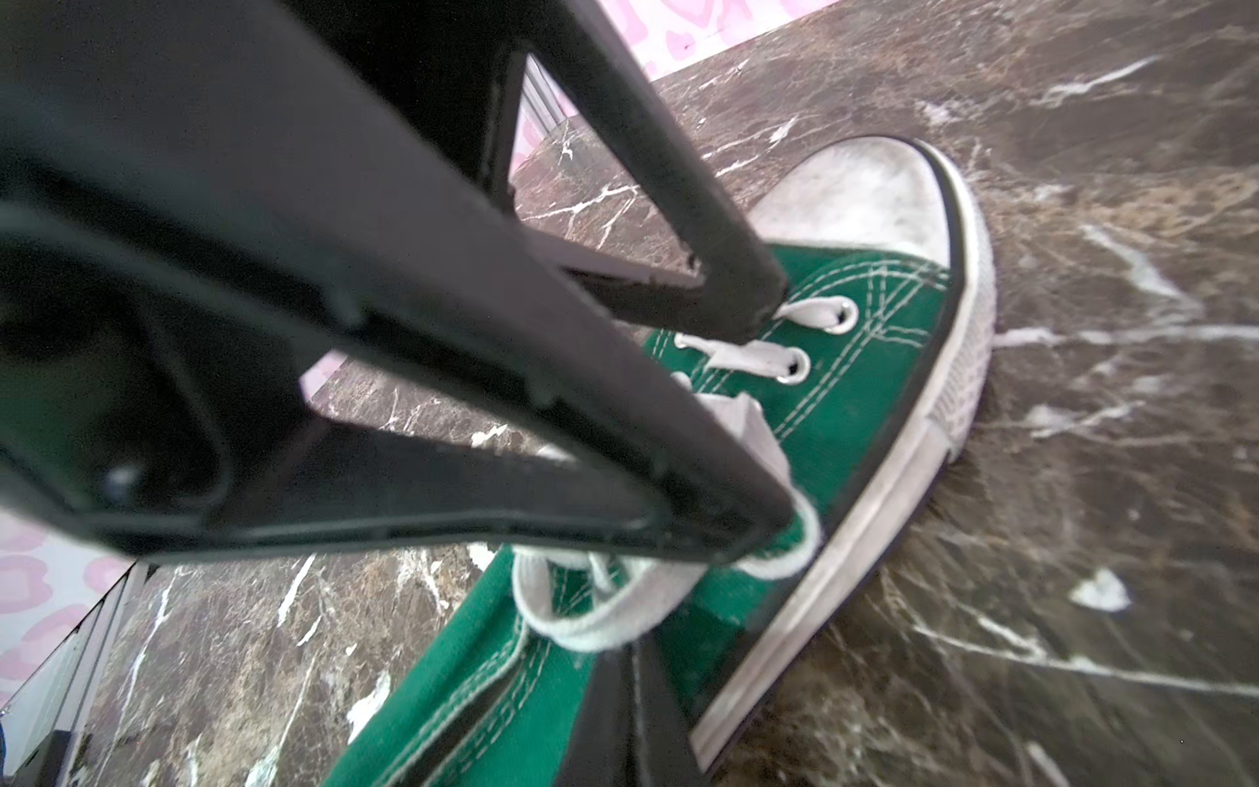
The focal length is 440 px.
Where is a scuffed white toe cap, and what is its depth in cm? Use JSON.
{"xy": [863, 198], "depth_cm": 12.8}
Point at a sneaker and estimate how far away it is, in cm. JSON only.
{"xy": [859, 378], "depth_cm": 10.9}
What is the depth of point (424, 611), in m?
0.190
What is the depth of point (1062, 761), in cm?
7.8
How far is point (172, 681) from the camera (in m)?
0.282
